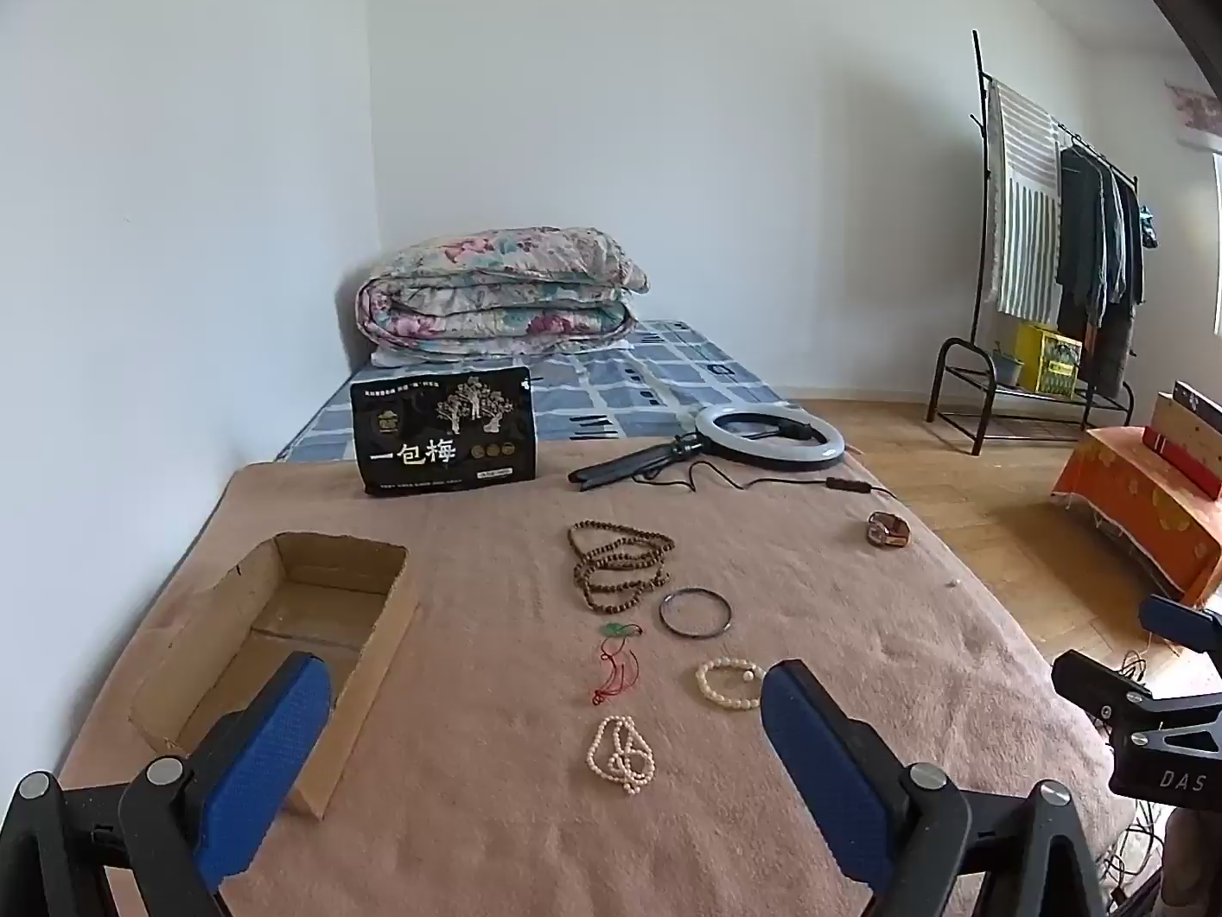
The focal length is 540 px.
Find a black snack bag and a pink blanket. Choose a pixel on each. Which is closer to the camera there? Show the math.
Black snack bag: pixel (435, 430), depth ≈ 67.6 cm
Pink blanket: pixel (694, 902), depth ≈ 25.1 cm
Comparison: 25.1 < 67.6
Closer: pink blanket
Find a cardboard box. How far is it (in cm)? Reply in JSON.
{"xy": [334, 598], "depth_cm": 50.4}
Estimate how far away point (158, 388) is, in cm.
54.3
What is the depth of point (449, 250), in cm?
120.2
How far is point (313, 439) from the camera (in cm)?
92.8
